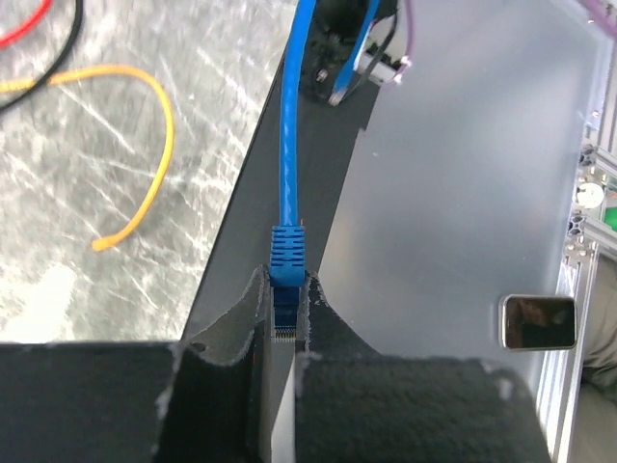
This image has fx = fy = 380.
Is pixel (183, 20) nearer the camera than pixel (33, 313) is? No
depth check: pixel (411, 206) vs pixel (172, 267), which is farther pixel (411, 206)
Estimate depth: pixel (162, 231). Use millimetres. Just the number. 375
Work out how far pixel (384, 255) is from the camera's viewpoint. Use millimetres. Just the number. 463
